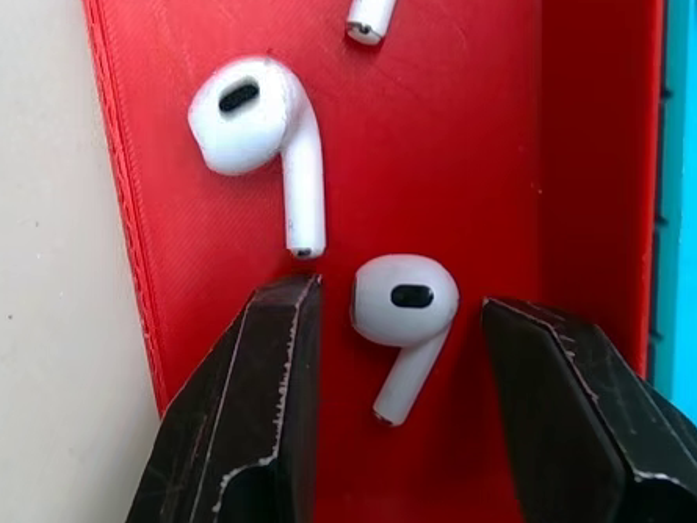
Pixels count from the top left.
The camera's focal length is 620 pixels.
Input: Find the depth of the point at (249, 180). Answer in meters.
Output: 0.098 m
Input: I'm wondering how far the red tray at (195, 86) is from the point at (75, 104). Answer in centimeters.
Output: 1.8 cm
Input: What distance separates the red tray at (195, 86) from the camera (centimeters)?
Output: 9.4 cm
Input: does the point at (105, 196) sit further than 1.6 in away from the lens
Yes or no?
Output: Yes
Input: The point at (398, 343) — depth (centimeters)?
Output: 9.8 cm
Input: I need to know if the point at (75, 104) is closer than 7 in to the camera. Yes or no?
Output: Yes
